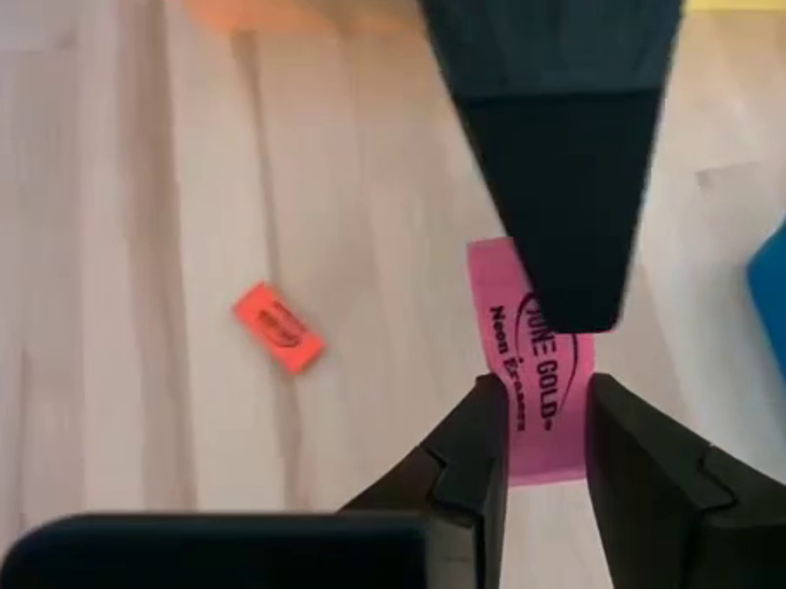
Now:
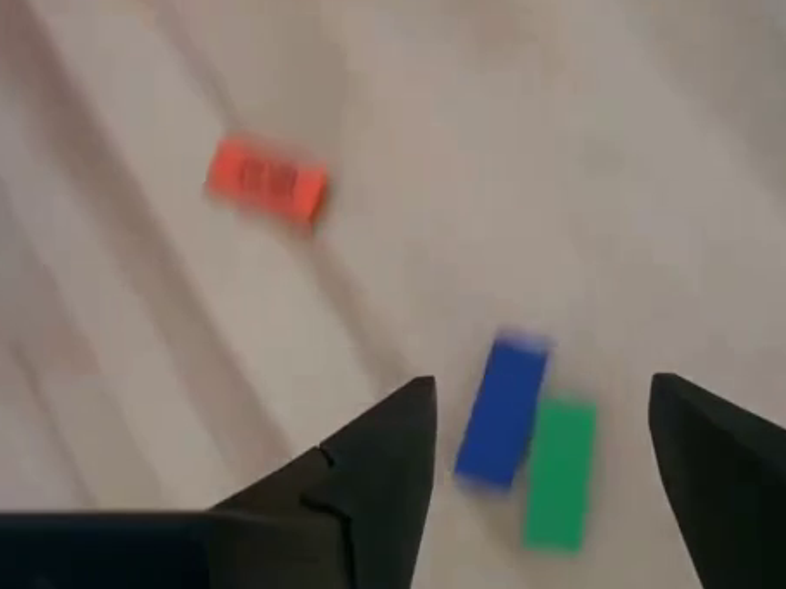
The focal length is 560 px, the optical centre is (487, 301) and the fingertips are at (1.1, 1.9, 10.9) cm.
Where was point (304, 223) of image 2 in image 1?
[291, 373]
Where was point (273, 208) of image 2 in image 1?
[274, 351]
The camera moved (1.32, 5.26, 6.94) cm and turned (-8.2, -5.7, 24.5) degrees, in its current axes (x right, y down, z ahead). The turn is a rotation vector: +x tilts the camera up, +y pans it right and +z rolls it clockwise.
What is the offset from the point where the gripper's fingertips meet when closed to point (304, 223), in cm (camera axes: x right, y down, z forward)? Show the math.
In image 1: (291, 373)
Lens distortion: small
With the camera's turn undone = (291, 373) rotated by (8.2, 5.7, -24.5) degrees = (381, 354)
Shift in y = 354 - 223 = 131 px
Pixels from centre = 354 - 301 = 53 px
Depth = (focal length × move down - pixels from centre × move ahead) / shift = (560 × 5.26 - 53 × 6.94) / 131 = (2945.6 - 367.82) / 131 = 2577.78 / 131 = 19.7 cm
Right of the camera = (x - centre x) × depth / focal length = (304 - 487) × 19.7 / 560 = -6.4 cm
Down from the camera = (y - centre y) × depth / focal length = (223 - 301) × 19.7 / 560 = -2.7 cm
From the fingertips = (right, down, depth) - fingertips = (-6.4, -2.7, 19.7) - (1.1, 1.9, 10.9) = (-7.5, -4.6, 8.8) cm
Between the fingers? no
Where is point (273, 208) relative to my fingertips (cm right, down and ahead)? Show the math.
In image 1: (274, 351)
Lens distortion: small
With the camera's turn undone = (274, 351) rotated by (8.2, 5.7, -24.5) degrees = (358, 342)
Shift in y = 342 - 208 = 134 px
Pixels from centre = 342 - 301 = 41 px
Depth = (focal length × move down - pixels from centre × move ahead) / shift = (560 × 5.26 - 41 × 6.94) / 134 = (2945.6 - 284.54) / 134 = 2661.06 / 134 = 19.9 cm
Right of the camera = (x - centre x) × depth / focal length = (273 - 487) × 19.9 / 560 = -7.6 cm
Down from the camera = (y - centre y) × depth / focal length = (208 - 301) × 19.9 / 560 = -3.3 cm
From the fingertips = (right, down, depth) - fingertips = (-7.6, -3.3, 19.9) - (1.1, 1.9, 10.9) = (-8.7, -5.2, 9.0) cm
Between the fingers? no
